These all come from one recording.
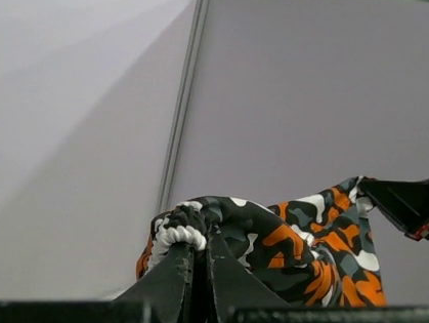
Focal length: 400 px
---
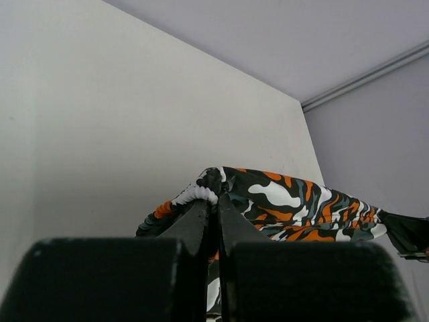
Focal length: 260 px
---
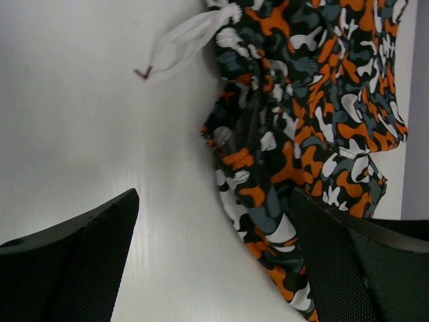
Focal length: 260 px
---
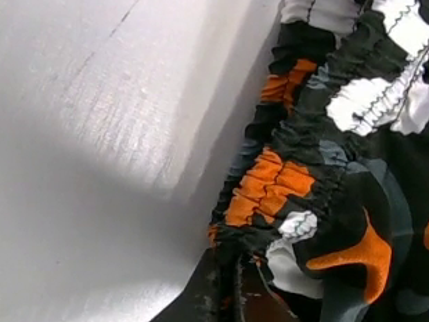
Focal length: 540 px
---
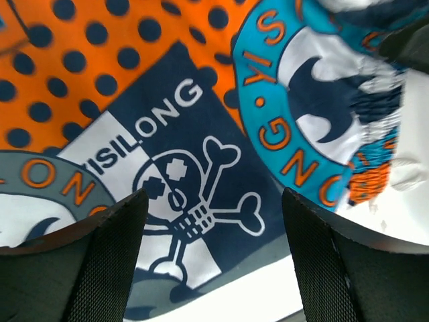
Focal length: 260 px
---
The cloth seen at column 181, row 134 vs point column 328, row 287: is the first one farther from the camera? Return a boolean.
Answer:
True
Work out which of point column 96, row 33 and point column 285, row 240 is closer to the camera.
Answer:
Point column 96, row 33.
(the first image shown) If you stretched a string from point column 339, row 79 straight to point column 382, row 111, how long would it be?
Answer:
0.123 m.
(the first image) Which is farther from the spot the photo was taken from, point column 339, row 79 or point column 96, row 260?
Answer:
Point column 96, row 260.
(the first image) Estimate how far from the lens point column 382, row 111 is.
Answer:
0.894 m.
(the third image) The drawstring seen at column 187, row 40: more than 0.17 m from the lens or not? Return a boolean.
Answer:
True
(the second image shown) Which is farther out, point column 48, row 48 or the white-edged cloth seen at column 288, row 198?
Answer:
Point column 48, row 48.
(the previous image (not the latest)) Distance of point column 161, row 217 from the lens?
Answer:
0.137 m.
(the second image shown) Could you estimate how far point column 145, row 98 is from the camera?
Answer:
0.382 m.
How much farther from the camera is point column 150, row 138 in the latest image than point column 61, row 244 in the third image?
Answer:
0.100 m.
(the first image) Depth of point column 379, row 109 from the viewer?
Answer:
0.898 m.
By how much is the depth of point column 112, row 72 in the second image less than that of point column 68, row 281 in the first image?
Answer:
0.710 m.
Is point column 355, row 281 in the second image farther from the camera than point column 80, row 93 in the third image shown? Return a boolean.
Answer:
False
